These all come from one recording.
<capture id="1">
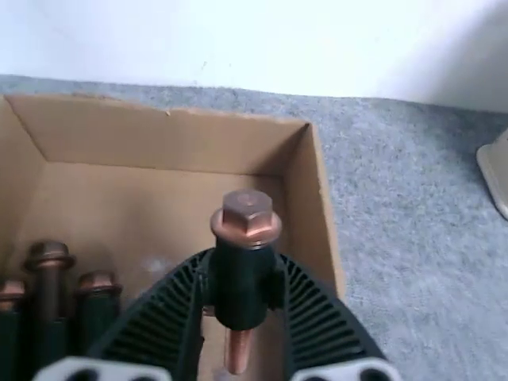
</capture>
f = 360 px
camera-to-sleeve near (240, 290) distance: 11.2 cm
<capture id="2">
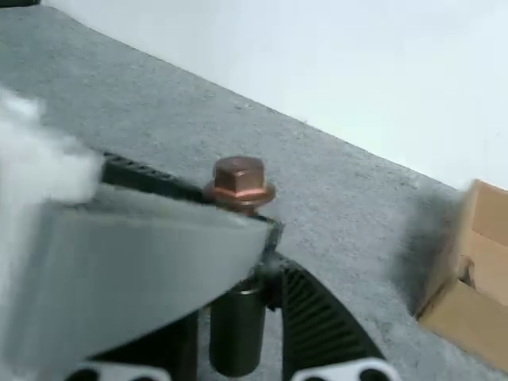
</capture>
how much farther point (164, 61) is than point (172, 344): 45.6 cm
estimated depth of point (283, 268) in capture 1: 11.3 cm
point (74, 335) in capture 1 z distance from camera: 14.6 cm
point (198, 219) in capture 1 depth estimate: 20.0 cm
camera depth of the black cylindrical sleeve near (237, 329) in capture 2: 11.1 cm
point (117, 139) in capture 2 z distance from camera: 34.8 cm
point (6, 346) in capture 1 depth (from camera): 13.7 cm
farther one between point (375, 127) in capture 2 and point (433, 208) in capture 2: point (375, 127) in capture 2
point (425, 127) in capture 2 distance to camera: 40.3 cm
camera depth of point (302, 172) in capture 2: 37.1 cm
